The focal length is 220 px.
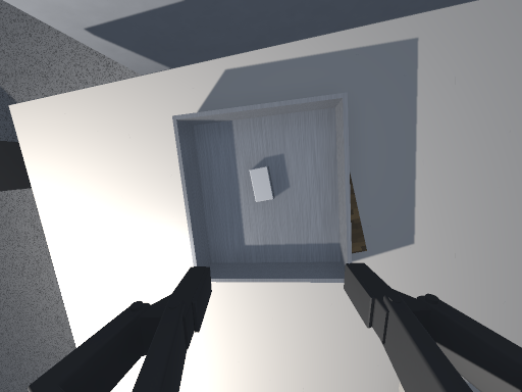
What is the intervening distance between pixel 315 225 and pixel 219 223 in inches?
7.64

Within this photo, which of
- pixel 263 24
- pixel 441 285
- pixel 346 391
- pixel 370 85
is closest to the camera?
pixel 370 85

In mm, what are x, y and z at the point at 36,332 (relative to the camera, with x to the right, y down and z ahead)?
(-1616, 978, 1582)

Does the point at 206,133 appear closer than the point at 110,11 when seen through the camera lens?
Yes

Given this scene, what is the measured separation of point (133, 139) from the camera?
18.14 inches

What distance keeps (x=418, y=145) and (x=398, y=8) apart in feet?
2.220

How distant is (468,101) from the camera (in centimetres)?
35.7

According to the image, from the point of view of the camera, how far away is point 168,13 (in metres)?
0.622

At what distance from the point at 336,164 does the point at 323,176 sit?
29mm

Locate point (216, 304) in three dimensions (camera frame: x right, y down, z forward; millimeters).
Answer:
(-100, 244, 494)

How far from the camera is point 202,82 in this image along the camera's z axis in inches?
16.51

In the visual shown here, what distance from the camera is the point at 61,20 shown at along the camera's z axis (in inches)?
23.65

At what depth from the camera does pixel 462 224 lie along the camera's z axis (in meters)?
0.388

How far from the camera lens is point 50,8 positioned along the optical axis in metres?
0.553

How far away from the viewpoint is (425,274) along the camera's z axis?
1.350ft

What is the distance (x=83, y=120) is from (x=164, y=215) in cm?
26.7

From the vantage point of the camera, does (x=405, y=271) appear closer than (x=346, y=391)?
Yes
